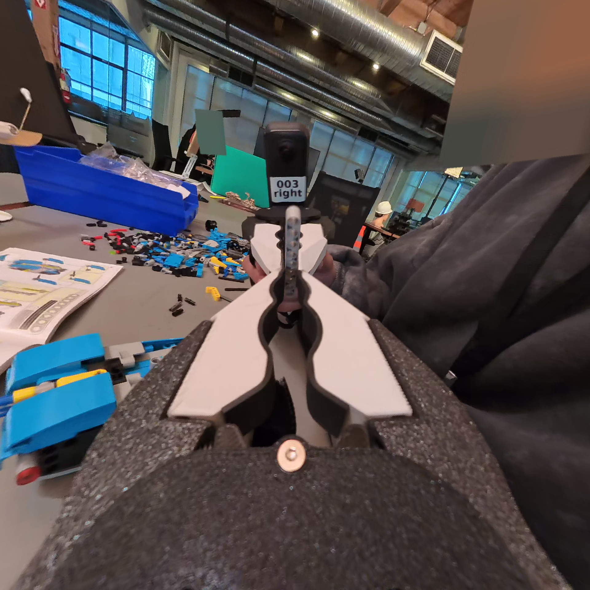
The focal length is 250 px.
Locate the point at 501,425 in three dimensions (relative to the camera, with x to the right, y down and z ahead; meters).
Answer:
(0.152, 0.096, 0.182)

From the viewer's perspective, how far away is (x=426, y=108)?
4.658 meters

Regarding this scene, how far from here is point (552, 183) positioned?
20.0cm

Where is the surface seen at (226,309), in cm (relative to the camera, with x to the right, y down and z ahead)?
(-2.8, 0.6, 10.0)

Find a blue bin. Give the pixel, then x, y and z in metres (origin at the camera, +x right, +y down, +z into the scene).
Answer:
[105,191], at (-0.376, -0.205, 0.491)

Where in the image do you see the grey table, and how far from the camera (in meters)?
(134, 300), 0.315 meters

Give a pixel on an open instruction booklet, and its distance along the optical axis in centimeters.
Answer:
[41,290], 26.6 centimeters

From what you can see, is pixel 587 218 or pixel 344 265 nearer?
pixel 587 218

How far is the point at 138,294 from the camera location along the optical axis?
330 millimetres

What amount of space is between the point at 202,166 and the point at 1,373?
9.563 ft

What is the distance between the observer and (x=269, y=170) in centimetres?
25.9

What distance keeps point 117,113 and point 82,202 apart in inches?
245.78

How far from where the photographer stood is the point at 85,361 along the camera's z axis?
0.163 metres

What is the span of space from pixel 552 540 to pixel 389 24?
4.323 m

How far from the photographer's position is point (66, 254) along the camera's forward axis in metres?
0.363

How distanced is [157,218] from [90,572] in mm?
601

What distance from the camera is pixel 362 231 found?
377.0 centimetres

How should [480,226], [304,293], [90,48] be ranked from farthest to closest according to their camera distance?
[90,48] > [480,226] > [304,293]

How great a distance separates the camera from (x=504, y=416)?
0.185m

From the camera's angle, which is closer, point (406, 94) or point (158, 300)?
point (158, 300)
